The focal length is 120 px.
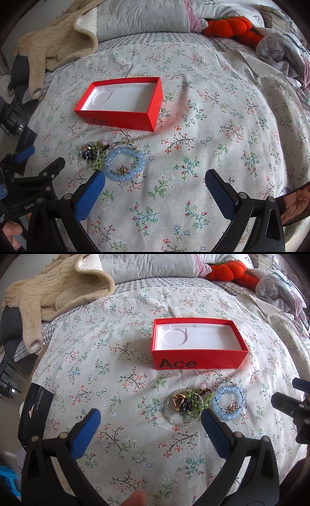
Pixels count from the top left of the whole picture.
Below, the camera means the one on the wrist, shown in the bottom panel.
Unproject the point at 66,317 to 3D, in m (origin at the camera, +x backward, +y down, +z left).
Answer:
(-0.419, -0.285, 0.401)

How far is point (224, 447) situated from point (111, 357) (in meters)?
0.268

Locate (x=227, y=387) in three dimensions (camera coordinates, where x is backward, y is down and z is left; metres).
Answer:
(-0.182, 0.020, -0.140)

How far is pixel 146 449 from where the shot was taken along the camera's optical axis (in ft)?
0.519

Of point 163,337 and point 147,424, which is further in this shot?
point 163,337

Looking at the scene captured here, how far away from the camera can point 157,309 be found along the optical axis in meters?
0.363

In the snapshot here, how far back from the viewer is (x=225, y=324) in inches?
8.20

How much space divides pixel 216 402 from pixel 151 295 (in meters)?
0.407

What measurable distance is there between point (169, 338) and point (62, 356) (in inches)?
12.51

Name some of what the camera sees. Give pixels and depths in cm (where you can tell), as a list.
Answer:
- clear bead bracelet (184,407)
- bed (120,362): 25.5 cm
- open red box (197,362): 20.4 cm
- pale blue bead bracelet (229,403)
- green beaded strand (196,401)

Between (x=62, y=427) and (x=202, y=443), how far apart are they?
0.268 meters

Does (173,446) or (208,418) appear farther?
(173,446)

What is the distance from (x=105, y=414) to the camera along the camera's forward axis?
0.199 m

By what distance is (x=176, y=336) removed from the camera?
229mm

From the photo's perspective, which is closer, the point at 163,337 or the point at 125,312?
the point at 163,337

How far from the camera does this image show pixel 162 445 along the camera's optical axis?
157mm

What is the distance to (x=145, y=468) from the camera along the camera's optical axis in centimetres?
14.0

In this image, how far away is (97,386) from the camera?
0.755 ft
